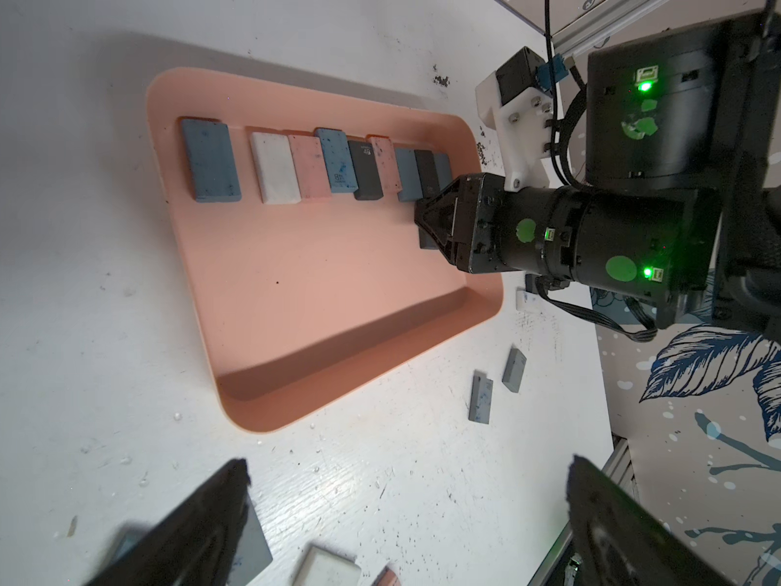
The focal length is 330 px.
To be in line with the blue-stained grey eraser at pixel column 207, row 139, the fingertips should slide 0.120 m left.
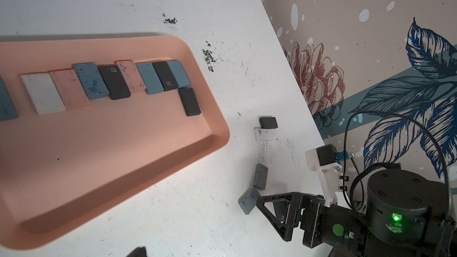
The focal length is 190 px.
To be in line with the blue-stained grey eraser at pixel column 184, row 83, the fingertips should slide 0.094 m left.
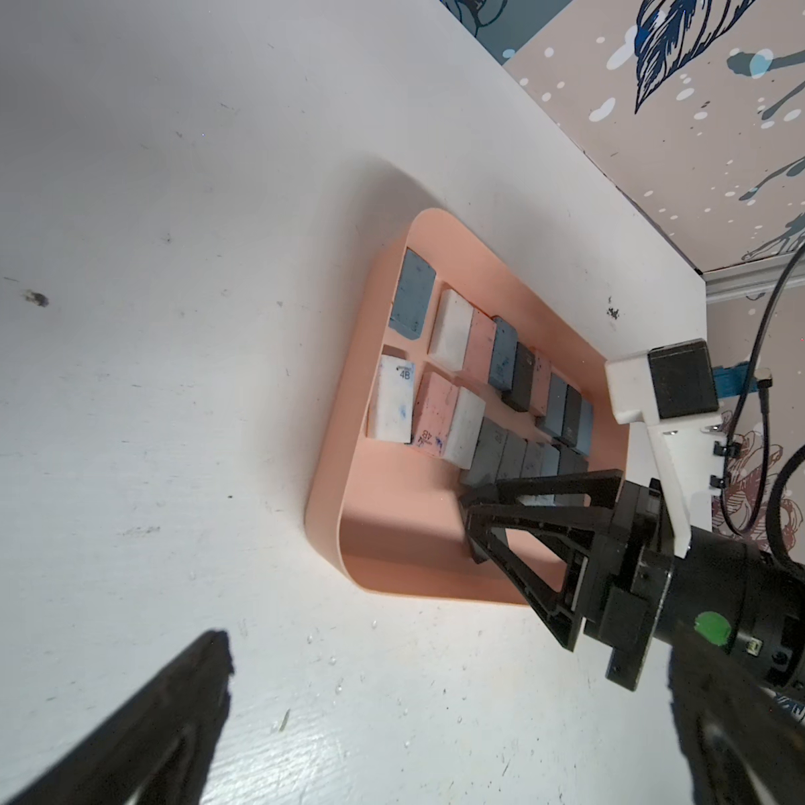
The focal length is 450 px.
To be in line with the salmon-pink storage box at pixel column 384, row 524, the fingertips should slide 0.035 m left.
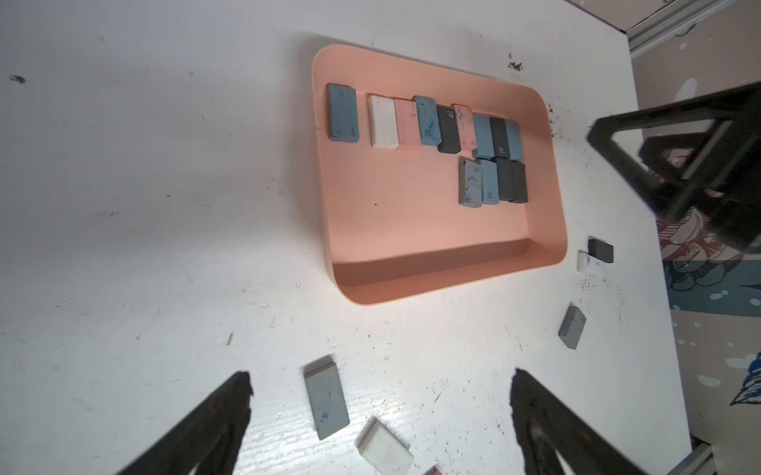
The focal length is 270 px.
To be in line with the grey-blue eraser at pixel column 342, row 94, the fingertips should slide 0.032 m left.
